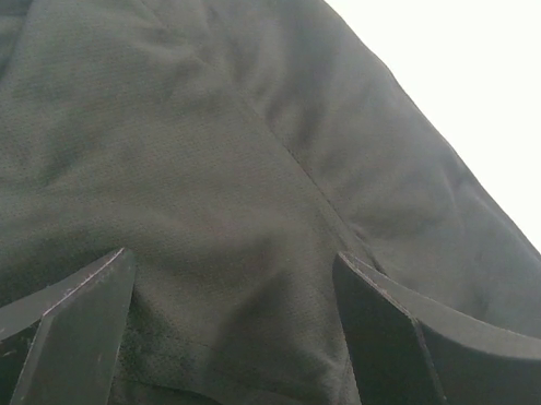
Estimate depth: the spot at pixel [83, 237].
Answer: Approx. 0.133 m.
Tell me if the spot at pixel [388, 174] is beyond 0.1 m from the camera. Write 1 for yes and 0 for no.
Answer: 1
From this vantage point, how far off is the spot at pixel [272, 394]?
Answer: Approx. 0.150 m.
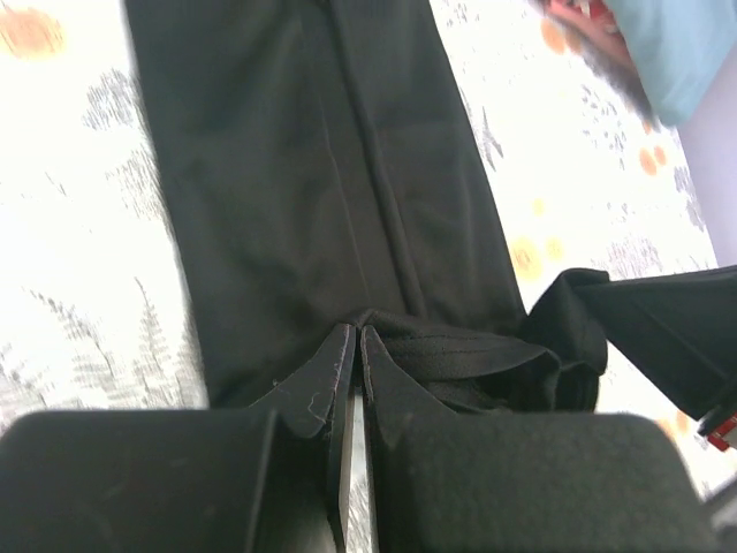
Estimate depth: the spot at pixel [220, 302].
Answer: Approx. 0.221 m.
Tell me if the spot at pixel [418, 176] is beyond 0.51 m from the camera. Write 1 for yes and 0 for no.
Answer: 0
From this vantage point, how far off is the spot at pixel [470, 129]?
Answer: Approx. 0.349 m.
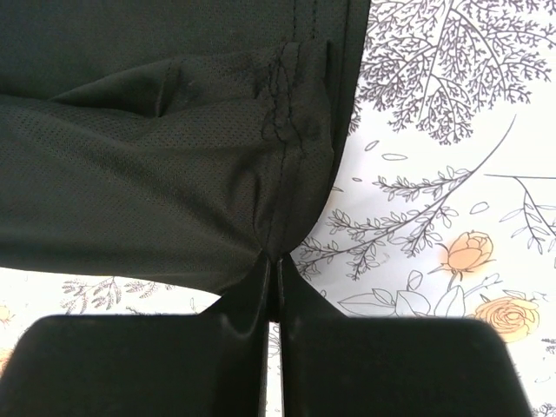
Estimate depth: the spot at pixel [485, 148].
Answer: Approx. 0.121 m.
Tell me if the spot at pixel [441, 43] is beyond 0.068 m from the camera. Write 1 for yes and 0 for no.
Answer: 1
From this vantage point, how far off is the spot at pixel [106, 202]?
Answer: Approx. 0.153 m.
